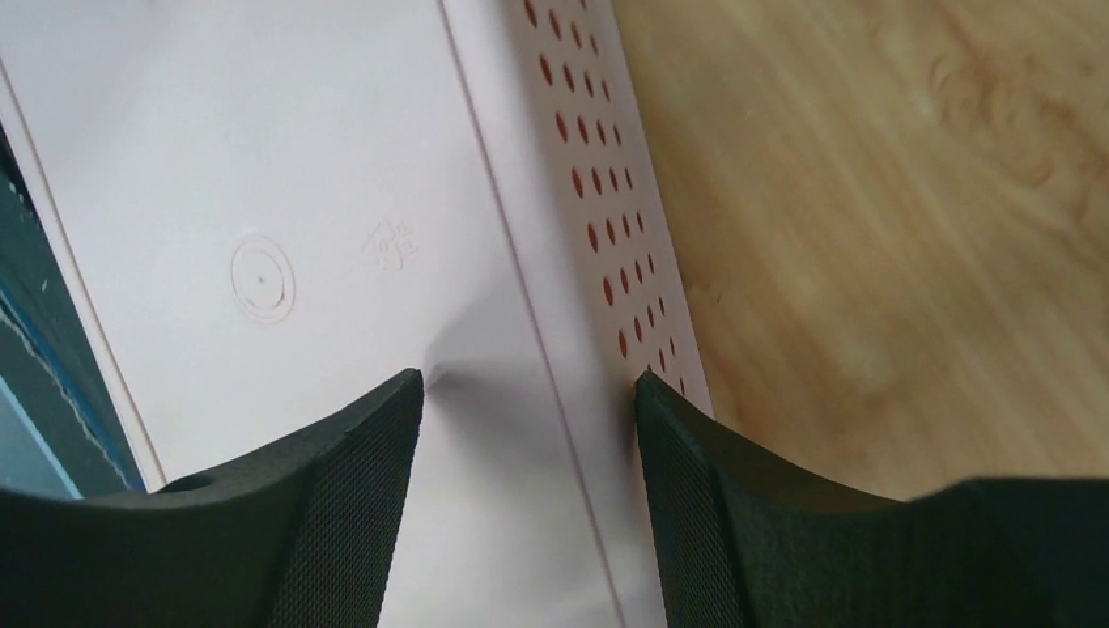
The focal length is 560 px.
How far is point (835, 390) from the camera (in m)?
0.20
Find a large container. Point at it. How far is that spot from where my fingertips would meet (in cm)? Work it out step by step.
Where the fingertips would meet: at (526, 384), depth: about 14.9 cm
Large container: at (340, 179), depth: about 14.4 cm
Forward = object depth - fingertip depth = 14.4 - 14.9 = -0.5 cm
Right of the fingertips: about -4.8 cm
Down from the fingertips: about -5.3 cm
Straight-line distance = sqrt(forward^2 + right^2 + down^2) = sqrt((-0.5)^2 + (-4.8)^2 + (-5.3)^2) = 7.2 cm
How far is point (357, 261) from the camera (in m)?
0.15
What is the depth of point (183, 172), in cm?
16.4
